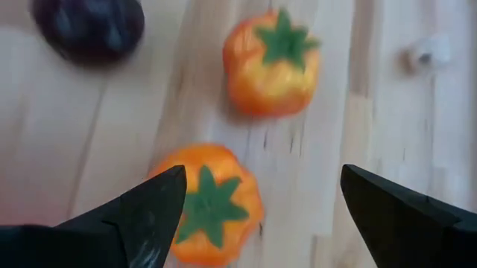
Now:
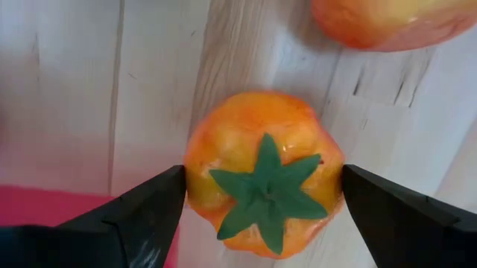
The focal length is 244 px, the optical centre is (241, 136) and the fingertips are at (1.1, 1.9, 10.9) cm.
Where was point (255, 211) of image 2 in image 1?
[200, 218]
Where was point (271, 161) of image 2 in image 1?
[209, 182]
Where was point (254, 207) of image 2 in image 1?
[199, 215]
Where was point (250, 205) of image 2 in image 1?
[196, 214]
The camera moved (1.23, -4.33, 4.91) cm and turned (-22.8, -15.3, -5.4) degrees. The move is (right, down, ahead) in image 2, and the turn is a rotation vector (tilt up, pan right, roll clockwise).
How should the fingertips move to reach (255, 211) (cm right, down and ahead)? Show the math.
In image 1: (200, 218)
Lens distortion: small
Corrected for the turn = (200, 218) rotated by (22.8, 15.3, 5.4) degrees = (264, 116)
Disparity in y = 116 - 211 = -95 px
Pixels from centre = 116 - 136 = -20 px
Depth = (focal length * move down - pixels from centre * move ahead) / disparity = (244 * (-4.33) - (-20) * 4.91) / (-95) = (-1056.52 - (-98.2)) / (-95) = -958.32 / (-95) = 10.1 cm
Right of the camera = (x - centre x) * depth / focal length = (255 - 241) * 10.1 / 244 = 0.6 cm
Down from the camera = (y - centre y) * depth / focal length = (211 - 136) * 10.1 / 244 = 3.1 cm
From the fingertips = (right, down, depth) - fingertips = (0.6, 3.1, 10.1) - (1.1, 1.9, 10.9) = (-0.5, 1.2, -0.8) cm
Would closing now pinch that exact spot? yes
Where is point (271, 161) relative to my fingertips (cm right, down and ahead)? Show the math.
In image 1: (209, 182)
Lens distortion: small
Corrected for the turn = (209, 182) rotated by (22.8, 15.3, 5.4) degrees = (276, 83)
Disparity in y = 83 - 161 = -78 px
Pixels from centre = 83 - 136 = -53 px
Depth = (focal length * move down - pixels from centre * move ahead) / disparity = (244 * (-4.33) - (-53) * 4.91) / (-78) = (-1056.52 - (-260.23)) / (-78) = -796.29 / (-78) = 10.2 cm
Right of the camera = (x - centre x) * depth / focal length = (271 - 241) * 10.2 / 244 = 1.3 cm
Down from the camera = (y - centre y) * depth / focal length = (161 - 136) * 10.2 / 244 = 1.0 cm
From the fingertips = (right, down, depth) - fingertips = (1.3, 1.0, 10.2) - (1.1, 1.9, 10.9) = (0.2, -0.9, -0.7) cm
Would closing now pinch that exact spot? yes
